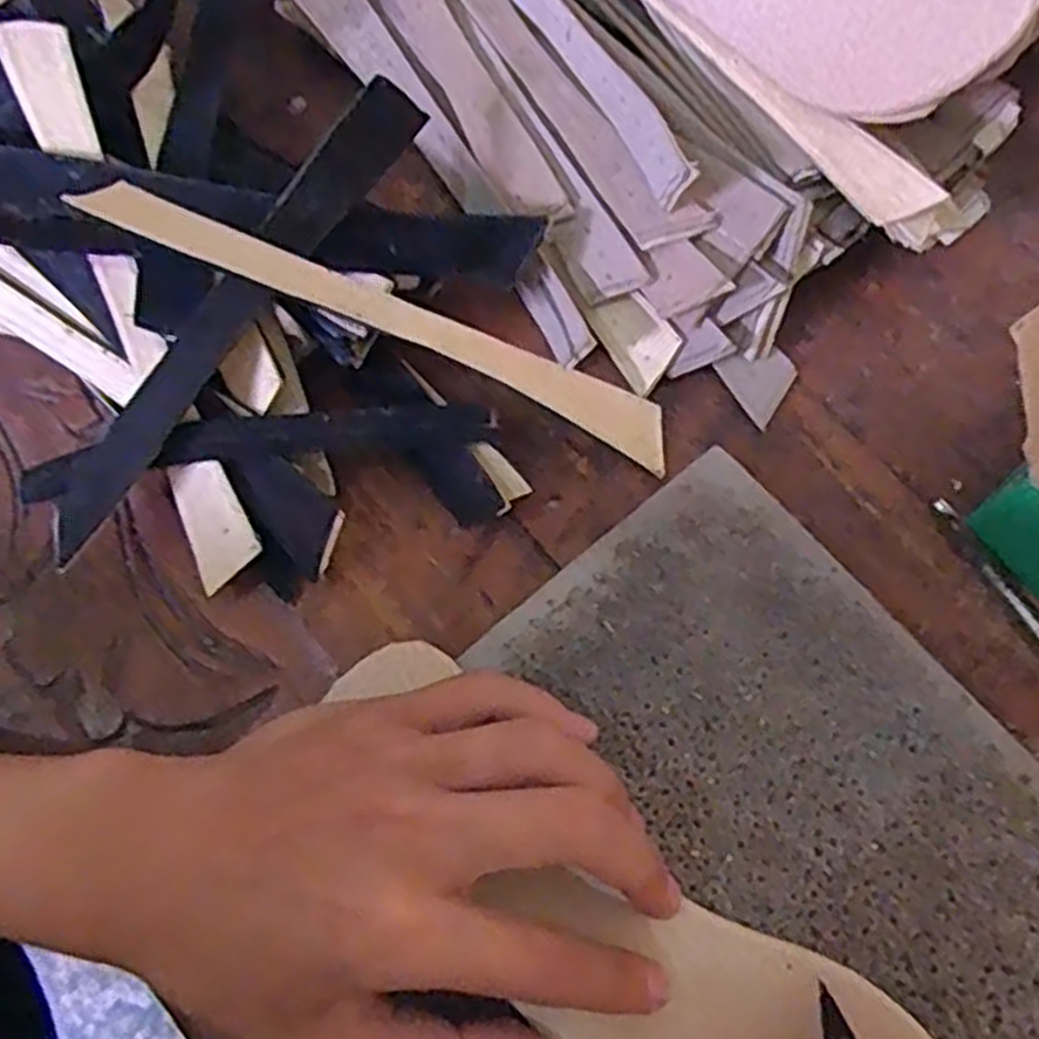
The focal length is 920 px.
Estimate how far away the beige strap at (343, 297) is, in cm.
29.1
